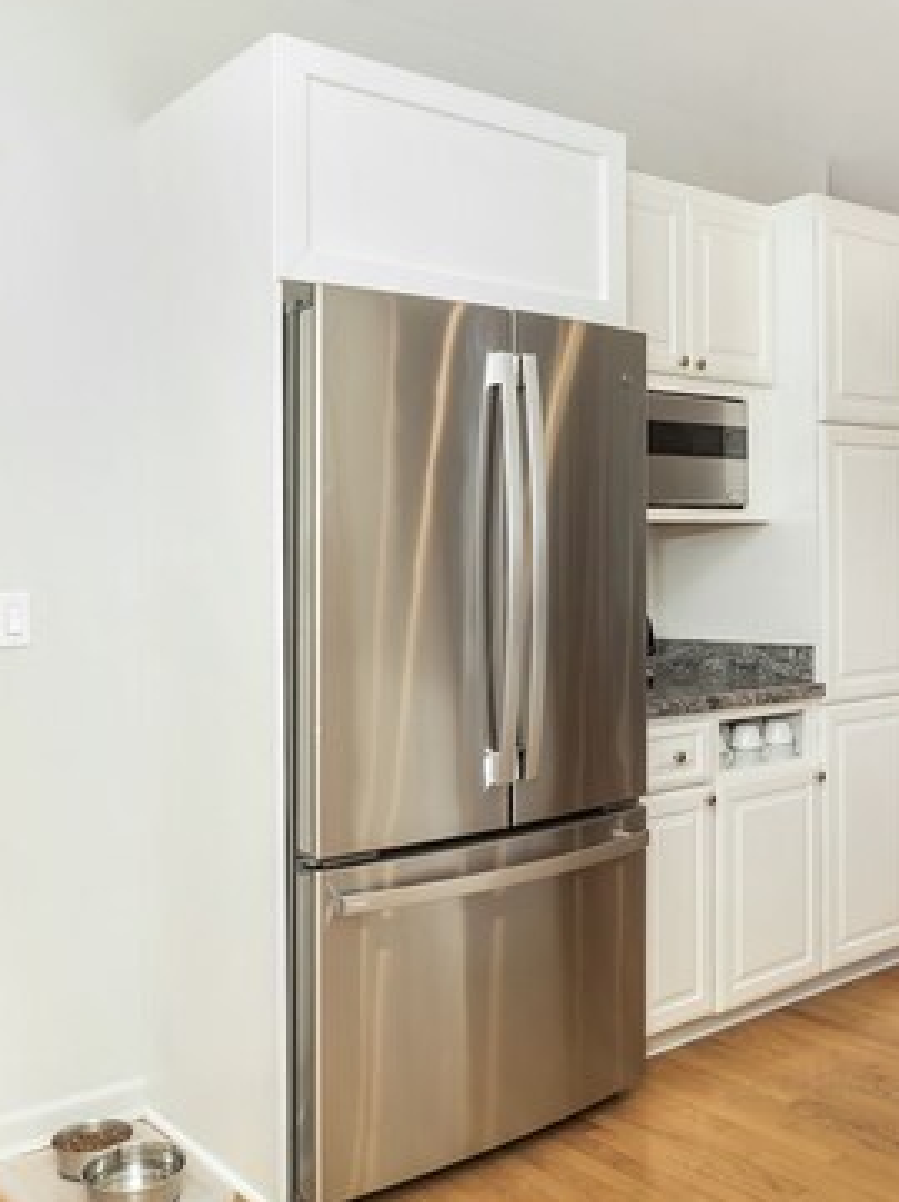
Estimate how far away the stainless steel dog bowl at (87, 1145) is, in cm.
263.3
